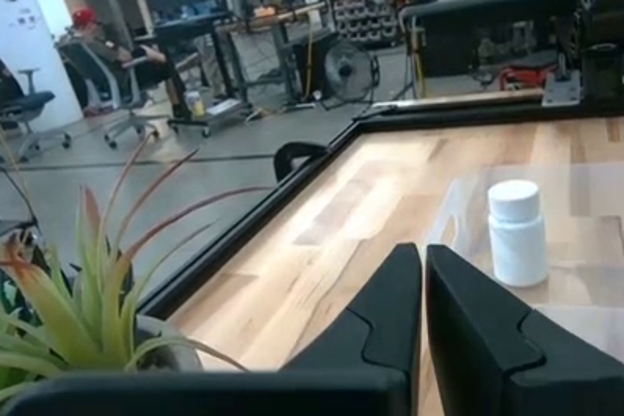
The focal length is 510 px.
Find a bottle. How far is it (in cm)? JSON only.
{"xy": [516, 218], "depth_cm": 35.2}
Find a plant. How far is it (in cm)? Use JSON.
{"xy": [80, 339], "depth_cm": 14.4}
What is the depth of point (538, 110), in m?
0.711
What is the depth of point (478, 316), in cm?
7.3
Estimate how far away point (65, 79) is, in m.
3.804
